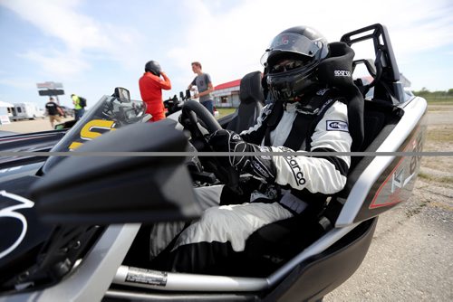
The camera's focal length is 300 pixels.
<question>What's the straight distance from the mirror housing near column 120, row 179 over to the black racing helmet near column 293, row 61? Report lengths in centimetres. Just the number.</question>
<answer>93.0</answer>
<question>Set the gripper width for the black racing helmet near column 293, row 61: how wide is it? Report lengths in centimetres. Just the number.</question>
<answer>21.1</answer>
